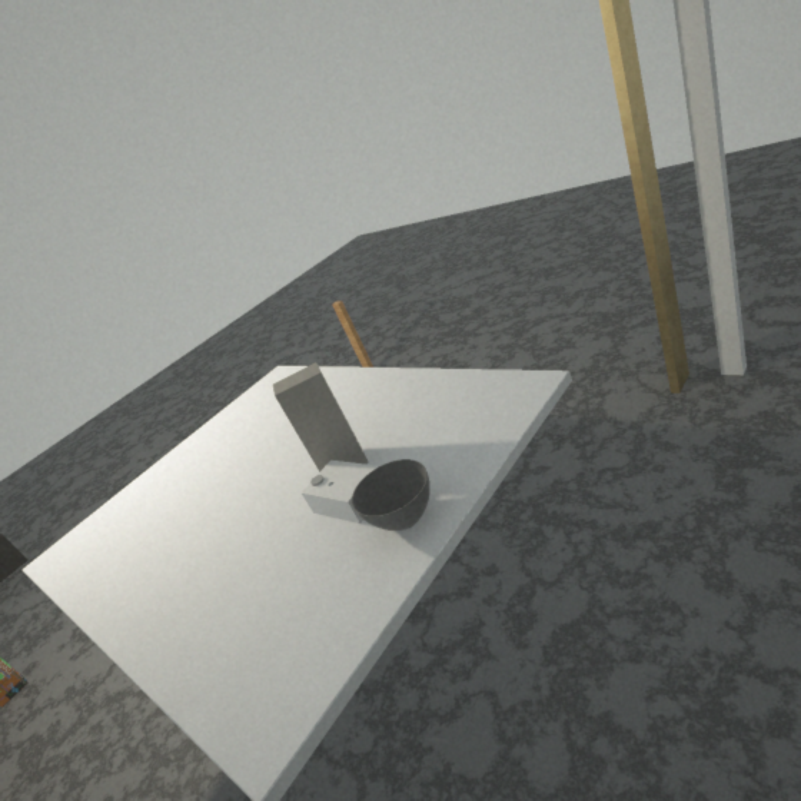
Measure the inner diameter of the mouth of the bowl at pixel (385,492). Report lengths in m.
approximately 0.148 metres
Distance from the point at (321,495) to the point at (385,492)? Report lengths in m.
approximately 0.136 metres
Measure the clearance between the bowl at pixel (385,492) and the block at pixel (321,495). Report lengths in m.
approximately 0.020 metres
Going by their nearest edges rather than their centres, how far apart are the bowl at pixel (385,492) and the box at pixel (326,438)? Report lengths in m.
approximately 0.164 metres
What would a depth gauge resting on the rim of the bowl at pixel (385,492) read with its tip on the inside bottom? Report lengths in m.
approximately 0.080 metres
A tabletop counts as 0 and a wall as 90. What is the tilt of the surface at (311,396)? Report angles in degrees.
approximately 90 deg
